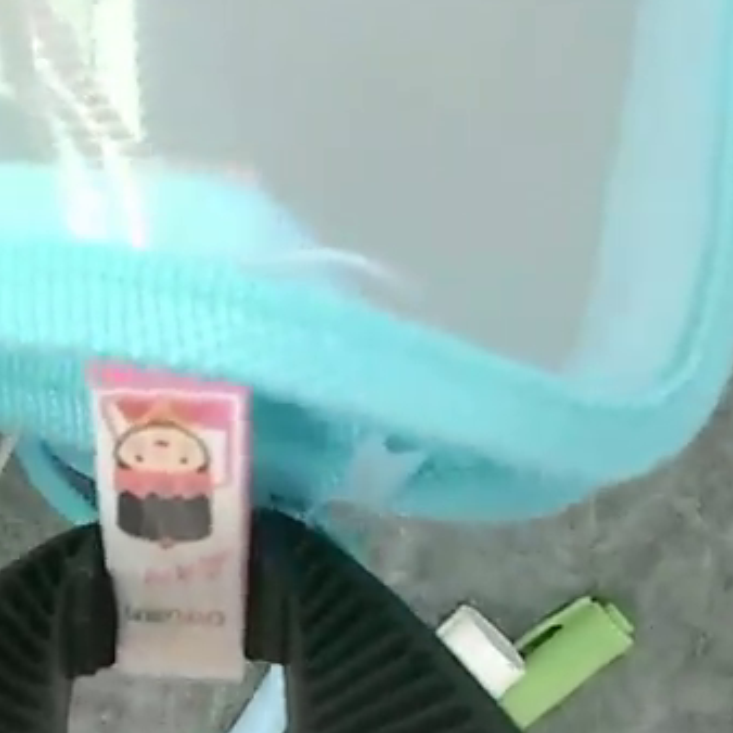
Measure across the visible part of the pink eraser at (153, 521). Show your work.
Physical size ~ 1.8 cm
Endpoints: (101, 522), (250, 520)
Size in pixels = sqrt((250 - 101)**2 + (522 - 520)**2) = 149 px
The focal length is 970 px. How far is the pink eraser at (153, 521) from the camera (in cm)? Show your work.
Distance from the camera = focal length * physical size / size in pixels = 970 * 1.8 / 149 = 11.7 cm
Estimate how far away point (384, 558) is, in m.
0.223
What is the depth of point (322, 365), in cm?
10.2
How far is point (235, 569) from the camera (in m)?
0.123
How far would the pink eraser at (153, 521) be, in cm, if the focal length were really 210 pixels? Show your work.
Distance from the camera = focal length * physical size / size in pixels = 210 * 1.8 / 149 = 2.5 cm
